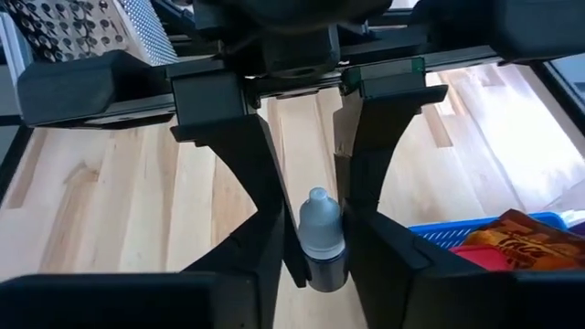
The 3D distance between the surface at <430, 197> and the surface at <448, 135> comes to 4.0 inches.
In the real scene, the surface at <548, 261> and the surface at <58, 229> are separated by 17.9 inches, point to point.
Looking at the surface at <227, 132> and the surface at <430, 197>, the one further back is the surface at <430, 197>.
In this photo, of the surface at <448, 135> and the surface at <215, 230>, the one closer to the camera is the surface at <215, 230>.
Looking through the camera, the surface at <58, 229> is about 12.4 inches away.
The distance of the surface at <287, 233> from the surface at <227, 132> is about 1.7 inches.
